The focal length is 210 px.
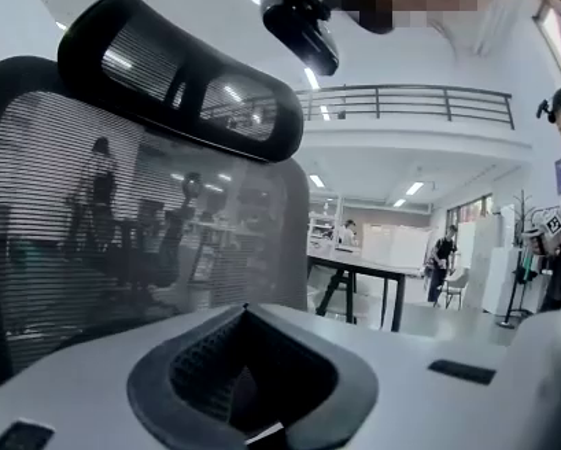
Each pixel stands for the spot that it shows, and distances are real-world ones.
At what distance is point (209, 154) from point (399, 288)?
3.354ft

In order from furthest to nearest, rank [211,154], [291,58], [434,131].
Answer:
[291,58] > [434,131] > [211,154]

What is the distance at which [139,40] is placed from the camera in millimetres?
141

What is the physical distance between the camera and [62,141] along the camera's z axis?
11.9 centimetres

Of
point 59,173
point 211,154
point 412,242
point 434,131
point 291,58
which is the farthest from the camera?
point 291,58

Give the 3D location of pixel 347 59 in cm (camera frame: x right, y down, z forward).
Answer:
(156.2, -345.8, 361.7)

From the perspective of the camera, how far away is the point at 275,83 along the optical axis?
0.284m

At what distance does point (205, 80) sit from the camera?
219 mm

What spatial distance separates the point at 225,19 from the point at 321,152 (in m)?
4.210

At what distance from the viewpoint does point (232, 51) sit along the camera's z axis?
424.9 cm

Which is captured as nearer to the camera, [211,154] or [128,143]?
[128,143]

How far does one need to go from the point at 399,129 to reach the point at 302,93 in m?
2.070

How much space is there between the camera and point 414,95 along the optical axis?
294.8cm

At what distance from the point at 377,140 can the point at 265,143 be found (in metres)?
3.299

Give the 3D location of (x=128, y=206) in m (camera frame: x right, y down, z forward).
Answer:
(-0.165, -0.018, 0.188)

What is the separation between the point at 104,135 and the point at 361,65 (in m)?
5.131

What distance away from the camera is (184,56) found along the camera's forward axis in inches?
7.57

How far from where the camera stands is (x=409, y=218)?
721.8 cm

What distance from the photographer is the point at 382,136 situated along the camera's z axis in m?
2.938

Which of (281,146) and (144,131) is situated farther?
(281,146)

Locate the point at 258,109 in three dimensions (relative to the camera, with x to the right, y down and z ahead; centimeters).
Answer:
(-2.8, -17.0, 27.4)

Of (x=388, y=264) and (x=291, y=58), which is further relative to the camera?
(x=291, y=58)

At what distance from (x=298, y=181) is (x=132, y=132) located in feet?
0.937
